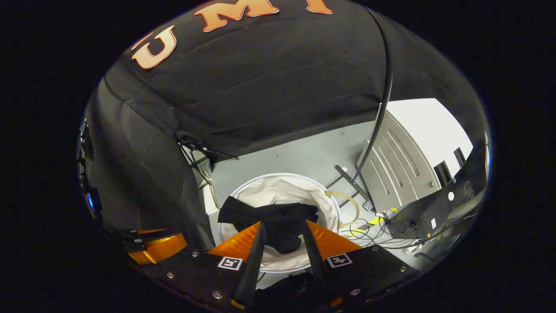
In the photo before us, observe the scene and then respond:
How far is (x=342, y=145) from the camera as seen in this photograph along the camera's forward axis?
105.1 cm

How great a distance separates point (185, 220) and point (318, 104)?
1.44 metres

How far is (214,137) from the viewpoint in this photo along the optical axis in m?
0.96

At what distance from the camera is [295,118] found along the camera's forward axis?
0.97m

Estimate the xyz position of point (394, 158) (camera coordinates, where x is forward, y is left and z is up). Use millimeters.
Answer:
(430, -483, 4)

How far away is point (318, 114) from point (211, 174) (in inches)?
41.90

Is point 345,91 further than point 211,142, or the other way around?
point 211,142

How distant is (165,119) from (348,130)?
1.46 meters

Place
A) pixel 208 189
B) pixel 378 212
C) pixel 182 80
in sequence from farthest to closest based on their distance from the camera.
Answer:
1. pixel 208 189
2. pixel 378 212
3. pixel 182 80

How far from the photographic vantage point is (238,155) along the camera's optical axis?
46.27 inches

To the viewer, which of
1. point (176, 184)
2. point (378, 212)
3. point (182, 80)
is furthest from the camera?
point (176, 184)

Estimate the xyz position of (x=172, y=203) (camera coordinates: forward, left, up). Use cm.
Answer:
(80.6, 85.5, -39.5)

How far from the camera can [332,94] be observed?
2.648 feet

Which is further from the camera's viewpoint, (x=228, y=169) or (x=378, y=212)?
(x=228, y=169)

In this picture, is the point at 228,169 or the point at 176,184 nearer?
the point at 176,184

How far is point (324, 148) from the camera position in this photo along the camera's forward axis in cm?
107.8

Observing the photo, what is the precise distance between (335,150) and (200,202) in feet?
3.89

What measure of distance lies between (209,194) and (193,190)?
0.15m

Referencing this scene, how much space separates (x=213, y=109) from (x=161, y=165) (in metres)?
0.56

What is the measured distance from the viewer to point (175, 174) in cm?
80.8

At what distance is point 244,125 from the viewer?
933 millimetres

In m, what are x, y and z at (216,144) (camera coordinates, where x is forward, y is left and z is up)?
(1.029, 0.504, 0.142)

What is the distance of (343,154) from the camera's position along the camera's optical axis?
1007mm
